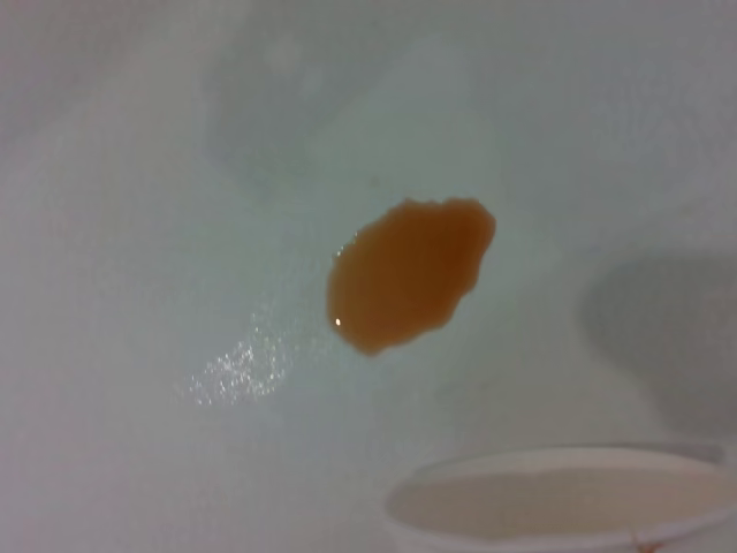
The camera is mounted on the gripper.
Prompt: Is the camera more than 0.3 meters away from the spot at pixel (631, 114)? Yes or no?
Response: no

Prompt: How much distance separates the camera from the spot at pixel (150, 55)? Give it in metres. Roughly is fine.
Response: 0.21 meters

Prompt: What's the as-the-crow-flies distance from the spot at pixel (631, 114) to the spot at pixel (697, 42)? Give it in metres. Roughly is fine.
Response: 0.03 meters

